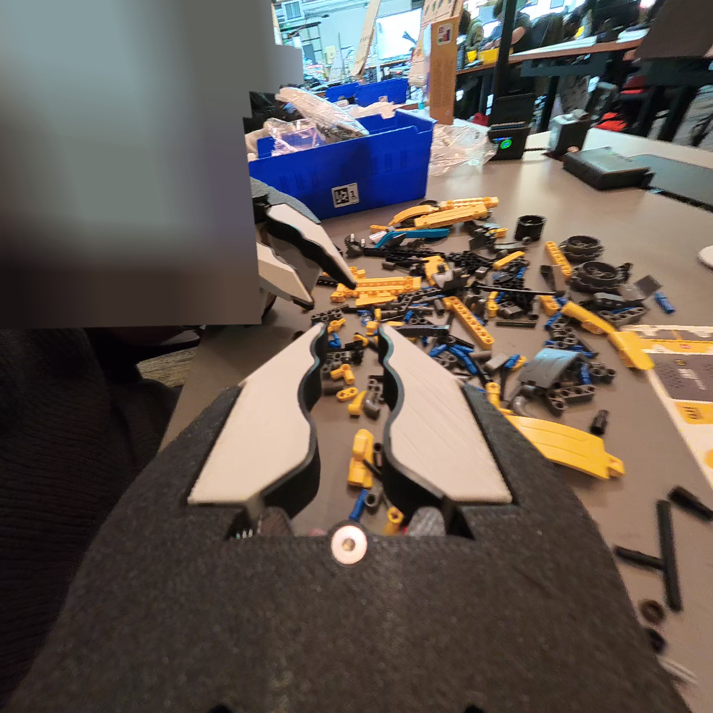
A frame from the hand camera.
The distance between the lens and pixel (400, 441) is 77 mm.
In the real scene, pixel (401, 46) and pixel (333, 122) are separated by 5843 mm, point to point.
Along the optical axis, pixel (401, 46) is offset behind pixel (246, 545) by 4361 mm.
